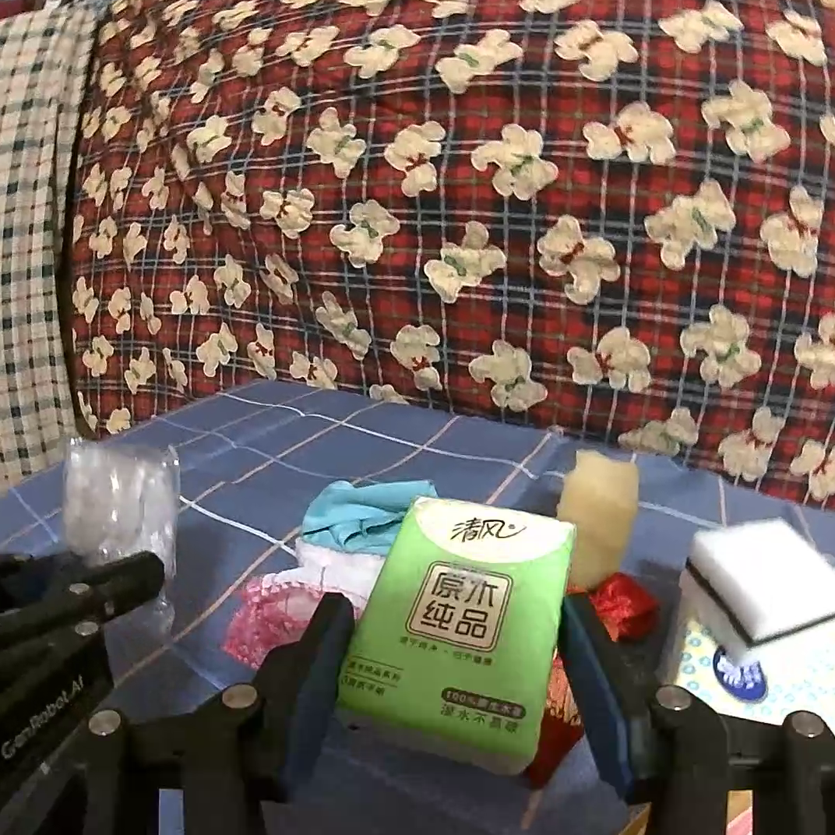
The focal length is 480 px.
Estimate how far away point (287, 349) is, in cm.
55.6
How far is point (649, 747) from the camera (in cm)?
6.6
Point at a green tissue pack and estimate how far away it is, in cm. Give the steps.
Position in the image: (453, 644)
Edges: (363, 614), (554, 650)
Apparent size = √((554 − 363)² + (650 − 614)²) = 194 px
Real size ≈ 4.6 cm
Depth = focal length × real size ÷ apparent size = 480 × 4.6 ÷ 194 = 11.4 cm
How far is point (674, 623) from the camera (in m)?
0.187
